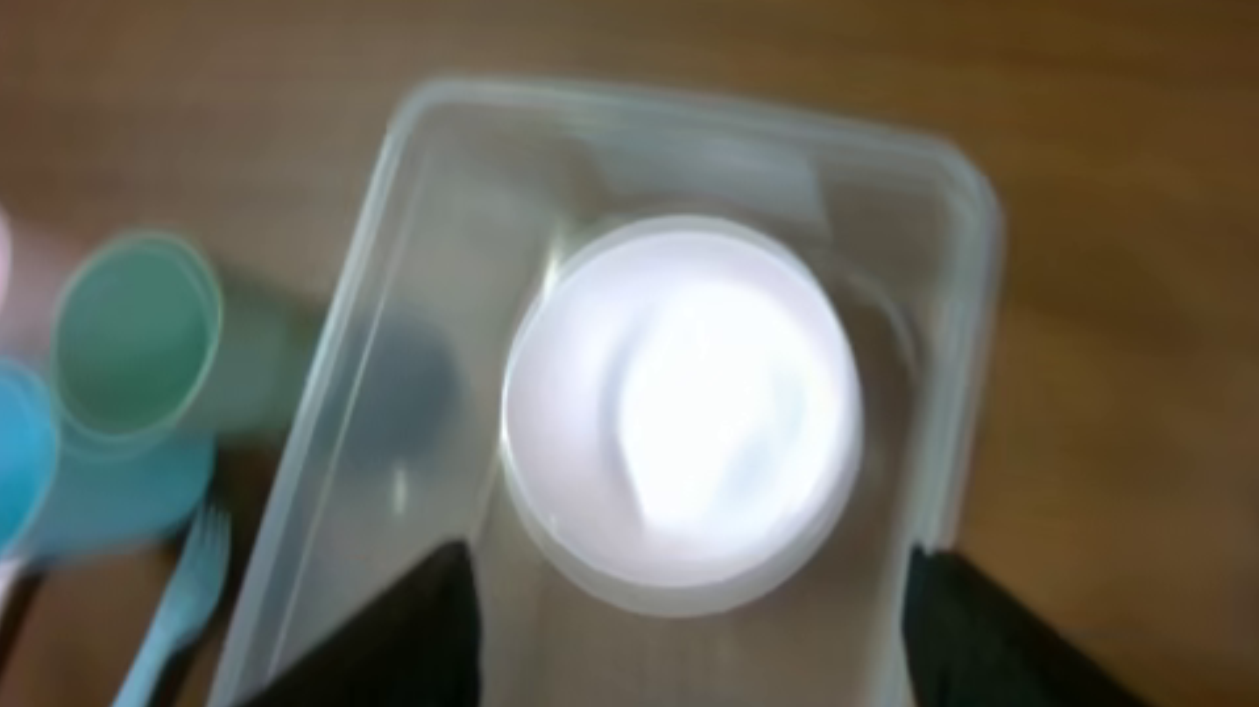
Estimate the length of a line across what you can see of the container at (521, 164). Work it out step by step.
Physical size ≈ 21.7 cm
Opposite edges: (310, 381), (960, 496)
Apparent size = √((960 − 310)² + (496 − 381)²) = 660 px
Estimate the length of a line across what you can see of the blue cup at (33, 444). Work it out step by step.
Physical size ≈ 7.8 cm
Opposite edges: (13, 364), (61, 555)
Apparent size = √((61 − 13)² + (555 − 364)²) = 197 px
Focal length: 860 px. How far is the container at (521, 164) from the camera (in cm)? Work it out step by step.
Depth = focal length × physical size / apparent size = 860 × 21.7 / 660 = 28.3 cm
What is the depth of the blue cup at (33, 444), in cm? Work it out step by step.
Depth = focal length × physical size / apparent size = 860 × 7.8 / 197 = 34.1 cm
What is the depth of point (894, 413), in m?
0.31
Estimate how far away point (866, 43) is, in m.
0.35
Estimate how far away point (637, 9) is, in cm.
37.9
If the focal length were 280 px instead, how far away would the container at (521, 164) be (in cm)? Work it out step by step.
Depth = focal length × physical size / apparent size = 280 × 21.7 / 660 = 9.2 cm
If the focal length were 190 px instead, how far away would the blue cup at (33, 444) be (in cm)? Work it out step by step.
Depth = focal length × physical size / apparent size = 190 × 7.8 / 197 = 7.5 cm
